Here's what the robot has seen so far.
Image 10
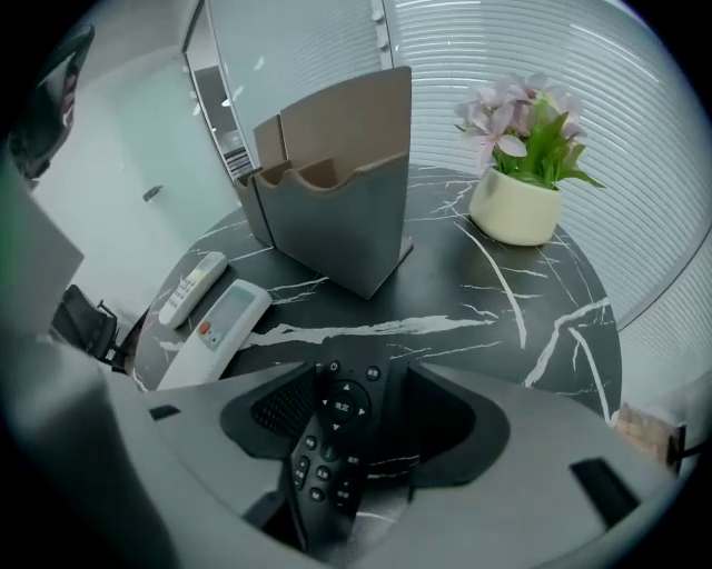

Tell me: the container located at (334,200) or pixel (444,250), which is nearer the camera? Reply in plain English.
Going with the container located at (334,200).

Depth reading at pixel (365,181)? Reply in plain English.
The camera is 0.084 m from pixel (365,181).

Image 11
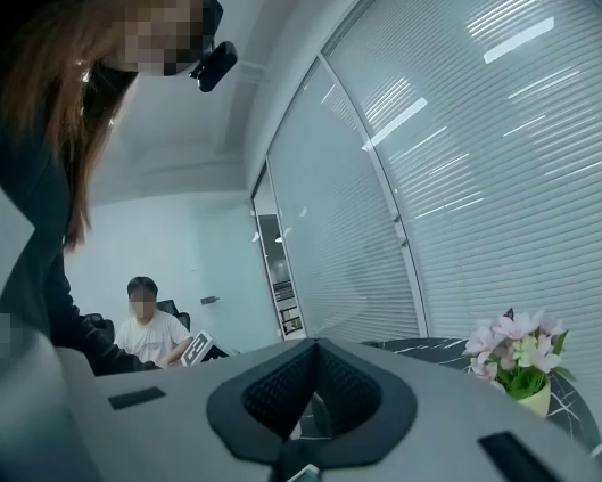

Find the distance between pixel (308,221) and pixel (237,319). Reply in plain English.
The distance is about 1.686 m.

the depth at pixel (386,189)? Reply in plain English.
0.619 m from the camera.

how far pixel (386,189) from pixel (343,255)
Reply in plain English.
Straight line: 0.430 m.

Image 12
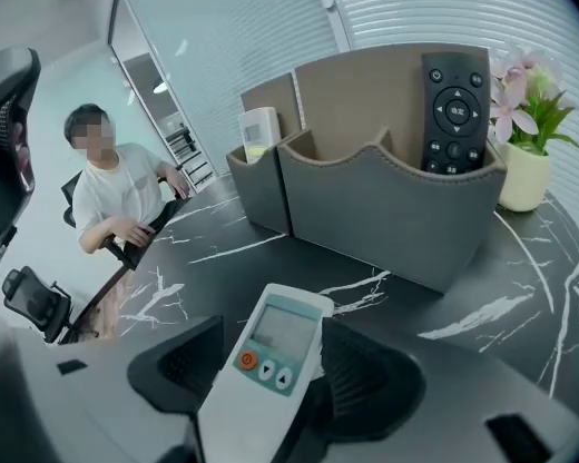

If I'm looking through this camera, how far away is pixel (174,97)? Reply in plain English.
That's 0.822 m.

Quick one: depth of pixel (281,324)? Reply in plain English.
About 0.111 m from the camera.

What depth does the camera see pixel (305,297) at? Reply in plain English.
The depth is 0.121 m.

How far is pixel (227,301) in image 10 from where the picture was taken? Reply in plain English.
Approximately 0.144 m.

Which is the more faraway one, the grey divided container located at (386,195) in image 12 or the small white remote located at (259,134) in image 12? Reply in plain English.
It's the small white remote.

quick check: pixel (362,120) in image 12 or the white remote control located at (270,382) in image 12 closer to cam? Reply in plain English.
That would be the white remote control located at (270,382) in image 12.

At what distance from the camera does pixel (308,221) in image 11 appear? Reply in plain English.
The camera is 1.195 m from pixel (308,221) in image 11.

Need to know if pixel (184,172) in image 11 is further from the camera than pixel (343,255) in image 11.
yes

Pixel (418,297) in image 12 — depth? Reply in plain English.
Close to 0.114 m.

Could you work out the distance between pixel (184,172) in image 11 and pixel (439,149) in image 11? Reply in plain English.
About 3.050 m apart.

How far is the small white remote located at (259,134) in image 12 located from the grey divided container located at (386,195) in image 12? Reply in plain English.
0.146 m

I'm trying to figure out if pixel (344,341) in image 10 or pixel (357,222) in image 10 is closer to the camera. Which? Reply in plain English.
Pixel (357,222) in image 10 is closest.

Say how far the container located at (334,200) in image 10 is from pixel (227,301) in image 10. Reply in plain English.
approx 0.143 m

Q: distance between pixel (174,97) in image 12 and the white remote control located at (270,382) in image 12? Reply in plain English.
They're about 1.485 m apart.

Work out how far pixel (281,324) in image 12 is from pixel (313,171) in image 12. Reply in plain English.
Straight line: 0.118 m.

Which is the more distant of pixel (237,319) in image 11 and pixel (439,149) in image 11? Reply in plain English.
The farther one is pixel (237,319) in image 11.

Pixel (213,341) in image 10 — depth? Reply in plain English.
Somewhere near 0.115 m.

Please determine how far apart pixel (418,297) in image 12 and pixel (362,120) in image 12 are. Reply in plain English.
~0.150 m

